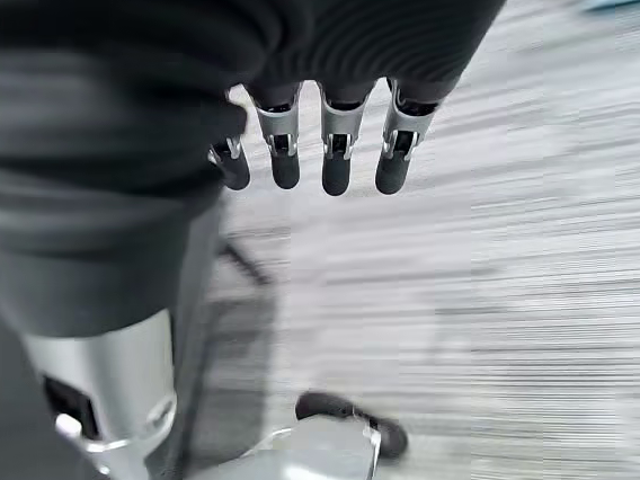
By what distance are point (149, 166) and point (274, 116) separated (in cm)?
9.1

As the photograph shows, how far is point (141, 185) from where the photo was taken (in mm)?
65

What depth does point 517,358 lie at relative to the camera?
56.7 centimetres

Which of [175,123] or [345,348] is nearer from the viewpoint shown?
[175,123]

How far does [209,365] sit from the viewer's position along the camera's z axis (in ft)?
2.321

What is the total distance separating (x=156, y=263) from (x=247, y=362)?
66.9cm

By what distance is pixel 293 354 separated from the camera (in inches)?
26.28

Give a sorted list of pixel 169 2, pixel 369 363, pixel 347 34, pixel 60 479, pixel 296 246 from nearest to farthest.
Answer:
pixel 169 2 → pixel 347 34 → pixel 60 479 → pixel 369 363 → pixel 296 246

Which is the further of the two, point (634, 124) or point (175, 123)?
point (634, 124)

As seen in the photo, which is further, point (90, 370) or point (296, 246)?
point (296, 246)

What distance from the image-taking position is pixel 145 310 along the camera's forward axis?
7.1 cm

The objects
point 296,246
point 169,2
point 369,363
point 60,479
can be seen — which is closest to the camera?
point 169,2

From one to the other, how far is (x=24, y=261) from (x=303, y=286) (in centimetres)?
68.0

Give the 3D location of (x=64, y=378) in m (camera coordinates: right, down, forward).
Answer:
(-0.049, 0.026, 0.065)

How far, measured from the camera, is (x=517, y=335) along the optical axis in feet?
1.915

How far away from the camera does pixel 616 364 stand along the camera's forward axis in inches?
20.91

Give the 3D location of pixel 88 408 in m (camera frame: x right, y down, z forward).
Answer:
(-0.046, 0.033, 0.067)

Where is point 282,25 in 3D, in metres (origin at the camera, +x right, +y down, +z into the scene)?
(-0.007, -0.040, 0.069)

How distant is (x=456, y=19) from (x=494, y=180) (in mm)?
727

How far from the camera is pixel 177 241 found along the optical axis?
7.5cm

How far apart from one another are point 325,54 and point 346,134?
80 millimetres

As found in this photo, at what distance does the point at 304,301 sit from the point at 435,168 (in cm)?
39.5

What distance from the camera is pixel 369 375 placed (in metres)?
0.610
